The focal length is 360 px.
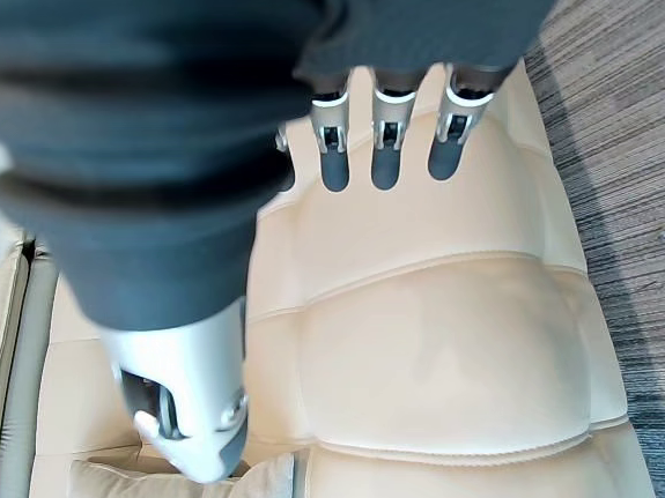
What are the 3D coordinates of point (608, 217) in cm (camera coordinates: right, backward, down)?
(44.4, -61.5, -4.9)

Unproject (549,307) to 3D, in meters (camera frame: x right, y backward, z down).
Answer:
(0.236, -0.410, 0.065)

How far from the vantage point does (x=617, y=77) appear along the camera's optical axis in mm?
635

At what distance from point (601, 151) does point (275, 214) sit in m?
0.555

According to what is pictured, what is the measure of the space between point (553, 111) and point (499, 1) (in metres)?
0.767

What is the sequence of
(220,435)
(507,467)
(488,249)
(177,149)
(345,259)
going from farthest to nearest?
(345,259) → (488,249) → (507,467) → (220,435) → (177,149)

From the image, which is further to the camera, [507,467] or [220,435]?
[507,467]

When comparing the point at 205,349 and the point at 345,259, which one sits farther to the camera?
the point at 345,259

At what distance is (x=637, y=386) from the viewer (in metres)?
0.556

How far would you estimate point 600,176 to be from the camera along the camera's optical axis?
63.2 cm

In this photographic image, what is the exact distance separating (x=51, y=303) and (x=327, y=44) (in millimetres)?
1011

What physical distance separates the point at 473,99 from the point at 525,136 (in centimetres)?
49.4

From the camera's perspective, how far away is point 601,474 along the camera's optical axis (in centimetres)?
35.0

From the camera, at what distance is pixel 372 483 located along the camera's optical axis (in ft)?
1.346

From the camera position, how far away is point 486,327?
1.234 ft

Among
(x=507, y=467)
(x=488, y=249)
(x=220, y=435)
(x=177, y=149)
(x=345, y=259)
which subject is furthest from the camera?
(x=345, y=259)

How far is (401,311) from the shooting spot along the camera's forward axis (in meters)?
0.417

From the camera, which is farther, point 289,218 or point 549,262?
point 289,218

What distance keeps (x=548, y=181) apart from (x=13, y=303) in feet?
3.567

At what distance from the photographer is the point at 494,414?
0.350m

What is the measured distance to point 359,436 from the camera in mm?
433

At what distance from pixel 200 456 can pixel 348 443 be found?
42.0cm

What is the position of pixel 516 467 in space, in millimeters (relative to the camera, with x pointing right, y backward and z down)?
(165, -334, 197)
